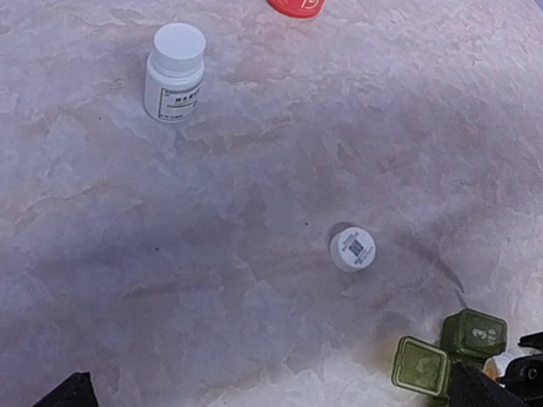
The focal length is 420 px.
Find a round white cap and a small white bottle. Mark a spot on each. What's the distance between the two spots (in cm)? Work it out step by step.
Round white cap: pixel (352, 247), depth ≈ 24.0 cm
Small white bottle: pixel (176, 57), depth ≈ 20.5 cm
Difference in the image plane ≈ 14.1 cm
Depth difference = 24.0 - 20.5 = 3.5 cm
Total distance = sqrt(difference in the image plane^2 + depth difference^2) = sqrt(14.1^2 + 3.5^2) = 14.5 cm
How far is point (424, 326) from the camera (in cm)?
24.3
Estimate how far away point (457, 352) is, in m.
0.22
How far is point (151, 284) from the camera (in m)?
0.21
